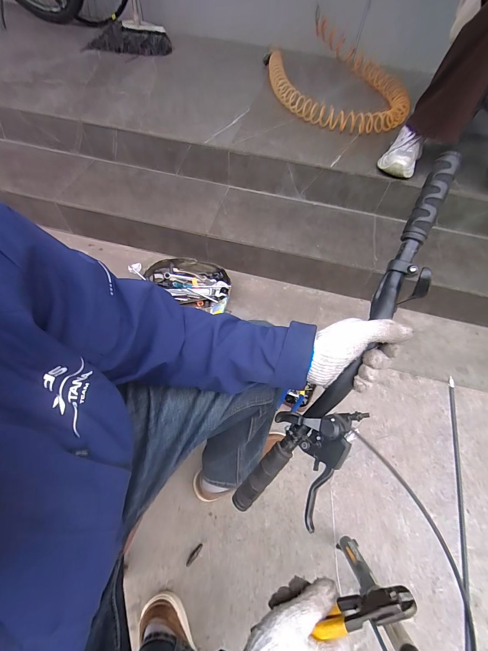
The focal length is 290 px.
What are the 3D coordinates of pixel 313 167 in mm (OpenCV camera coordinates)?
(240, -548, 996)

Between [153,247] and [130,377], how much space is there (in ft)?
3.080

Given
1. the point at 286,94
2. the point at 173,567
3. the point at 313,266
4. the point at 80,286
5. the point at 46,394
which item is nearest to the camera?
the point at 46,394

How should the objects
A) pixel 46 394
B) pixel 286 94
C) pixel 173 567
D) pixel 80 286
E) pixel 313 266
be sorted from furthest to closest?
pixel 286 94 > pixel 313 266 > pixel 173 567 > pixel 80 286 > pixel 46 394

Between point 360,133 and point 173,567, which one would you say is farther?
point 360,133

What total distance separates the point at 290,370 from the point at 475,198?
975 millimetres

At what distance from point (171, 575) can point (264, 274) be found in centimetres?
93.6

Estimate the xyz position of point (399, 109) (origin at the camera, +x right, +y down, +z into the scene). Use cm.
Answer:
(59.3, -82.4, 109.0)

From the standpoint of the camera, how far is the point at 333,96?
1.142 m

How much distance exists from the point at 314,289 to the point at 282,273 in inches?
5.46

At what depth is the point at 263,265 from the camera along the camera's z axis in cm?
108.3

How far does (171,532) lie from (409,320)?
39.06 inches

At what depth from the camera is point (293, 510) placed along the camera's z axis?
745mm

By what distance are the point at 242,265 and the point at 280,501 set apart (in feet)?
2.591

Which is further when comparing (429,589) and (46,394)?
(429,589)

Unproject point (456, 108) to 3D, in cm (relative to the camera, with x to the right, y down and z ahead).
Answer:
(60.8, -62.1, 82.0)

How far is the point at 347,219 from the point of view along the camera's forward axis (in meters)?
1.060

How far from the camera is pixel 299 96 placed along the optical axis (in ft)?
3.539

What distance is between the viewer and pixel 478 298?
93.2cm

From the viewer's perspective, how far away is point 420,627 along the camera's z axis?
648 mm

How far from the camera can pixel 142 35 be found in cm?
149.5

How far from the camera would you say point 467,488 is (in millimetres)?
766

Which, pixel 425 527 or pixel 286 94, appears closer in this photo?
pixel 425 527
